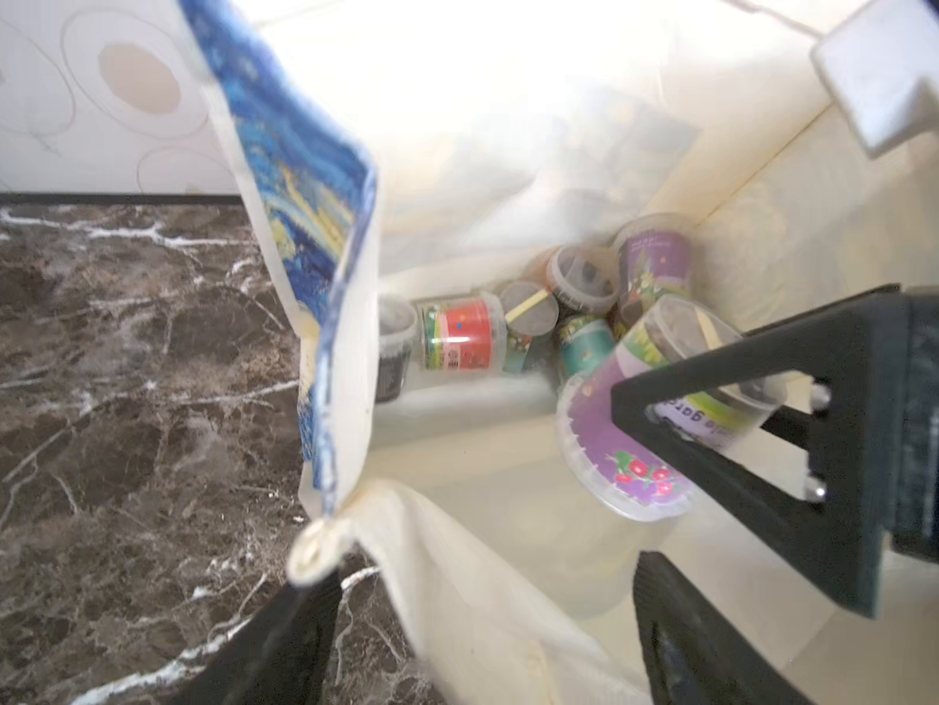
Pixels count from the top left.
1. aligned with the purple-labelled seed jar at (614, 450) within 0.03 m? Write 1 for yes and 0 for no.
0
